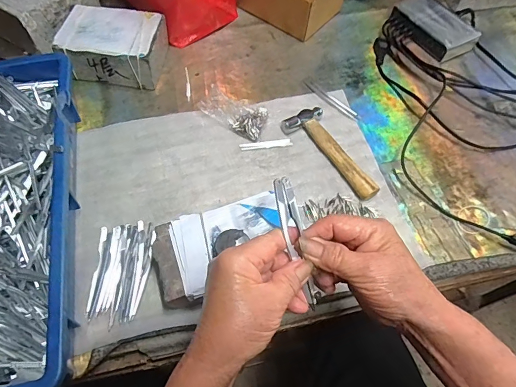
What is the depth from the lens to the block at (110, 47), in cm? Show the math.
Opposite edges: (53, 47), (168, 47)
Actual span across the line of sight ≈ 17.7 cm
Span in the image = 168 - 53 = 115 px
Focal length ≈ 370 px
Depth = focal length · actual span / span in the image = 370 · 17.7 / 115 = 56.9 cm
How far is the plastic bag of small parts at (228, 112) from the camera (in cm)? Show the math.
Opposite edges: (199, 102), (261, 133)
Actual span across the line of sight ≈ 10.0 cm
Span in the image = √((261 - 199)² + (133 - 102)²) = 69 px
Depth = focal length · actual span / span in the image = 370 · 10.0 / 69 = 53.6 cm
